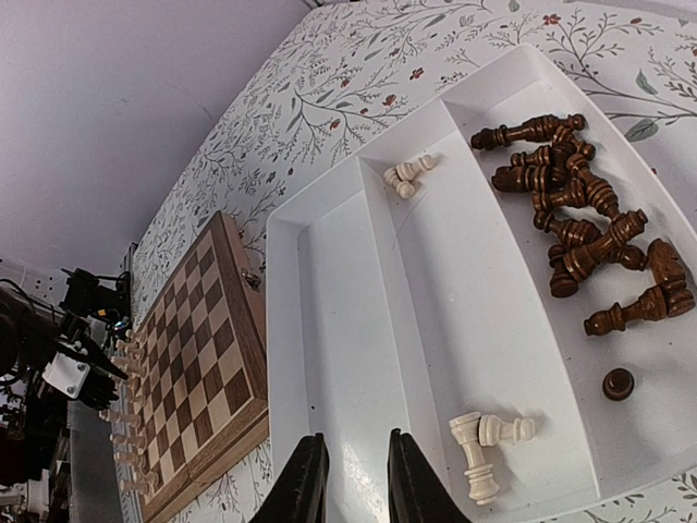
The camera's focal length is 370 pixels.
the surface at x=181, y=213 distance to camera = 636 mm
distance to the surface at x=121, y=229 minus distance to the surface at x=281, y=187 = 381 mm
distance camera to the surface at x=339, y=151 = 369 mm
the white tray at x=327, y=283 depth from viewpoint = 299 mm
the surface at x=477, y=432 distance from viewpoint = 166 mm
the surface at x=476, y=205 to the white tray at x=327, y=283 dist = 133 mm
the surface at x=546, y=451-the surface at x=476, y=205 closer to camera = The surface at x=546, y=451
